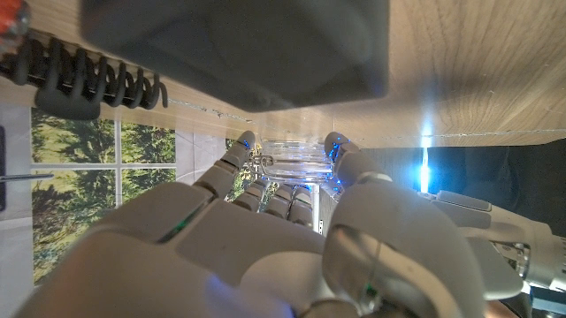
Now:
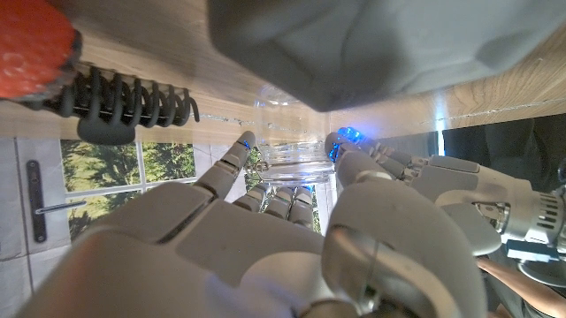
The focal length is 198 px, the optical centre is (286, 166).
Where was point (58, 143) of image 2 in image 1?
[29, 111]
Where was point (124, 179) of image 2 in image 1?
[97, 157]
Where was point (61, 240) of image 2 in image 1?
[21, 212]
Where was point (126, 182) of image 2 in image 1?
[100, 160]
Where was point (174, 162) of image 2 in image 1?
[154, 145]
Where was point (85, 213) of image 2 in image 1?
[51, 186]
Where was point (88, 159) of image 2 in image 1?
[61, 132]
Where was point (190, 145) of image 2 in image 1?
[172, 131]
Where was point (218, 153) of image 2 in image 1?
[202, 142]
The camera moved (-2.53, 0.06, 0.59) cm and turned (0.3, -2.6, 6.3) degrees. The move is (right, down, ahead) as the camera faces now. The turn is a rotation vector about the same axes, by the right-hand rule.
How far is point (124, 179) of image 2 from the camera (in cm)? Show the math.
In image 1: (97, 157)
Lens distortion: small
Without the rotation = (97, 157) rotated by (-0.3, 2.6, -6.3) degrees = (114, 178)
Parallax in x = 114 - 124 = -10 px
Pixels from centre = 114 - 286 = -172 px
Depth = (focal length × move right - pixels from centre × move ahead) / parallax = (198 × (-2.53) - (-172) × 0.59) / (-10) = (-500.94 - (-101.48)) / (-10) = -399.46 / (-10) = 39.9 cm
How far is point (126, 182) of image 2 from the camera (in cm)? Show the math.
In image 1: (100, 160)
Lens distortion: small
Without the rotation = (100, 160) rotated by (-0.3, 2.6, -6.3) degrees = (117, 180)
Parallax in x = 117 - 126 = -9 px, too small to triangulate
Depth ≈ 41.2 cm
